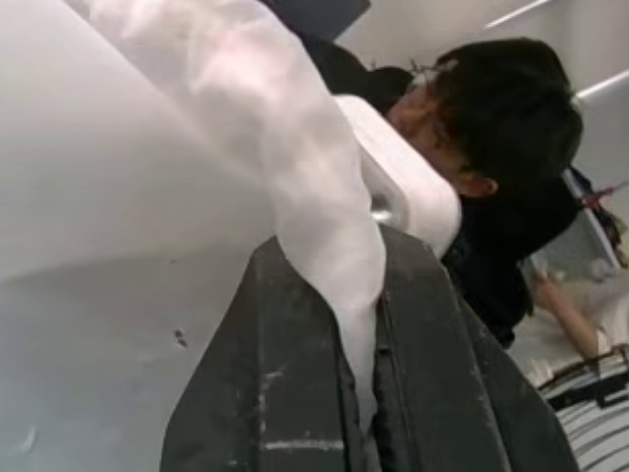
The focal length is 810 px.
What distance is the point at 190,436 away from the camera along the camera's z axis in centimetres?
6.6

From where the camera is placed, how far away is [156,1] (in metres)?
0.08

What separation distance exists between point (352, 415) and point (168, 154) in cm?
3.6

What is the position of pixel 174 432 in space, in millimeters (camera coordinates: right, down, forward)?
(-12, 16, 66)

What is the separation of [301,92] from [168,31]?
0.054ft

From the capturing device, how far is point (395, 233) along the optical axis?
80 mm

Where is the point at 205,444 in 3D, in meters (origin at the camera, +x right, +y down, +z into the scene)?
(-0.009, 0.017, 0.065)

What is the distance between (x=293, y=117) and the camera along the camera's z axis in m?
0.08

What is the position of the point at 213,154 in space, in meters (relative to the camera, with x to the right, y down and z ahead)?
(-0.011, -0.009, 0.084)

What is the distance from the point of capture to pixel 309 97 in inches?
3.09

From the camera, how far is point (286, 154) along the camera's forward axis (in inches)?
3.09

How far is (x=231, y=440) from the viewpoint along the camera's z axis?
6.5 cm

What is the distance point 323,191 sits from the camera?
3.04 inches

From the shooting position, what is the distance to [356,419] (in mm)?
66
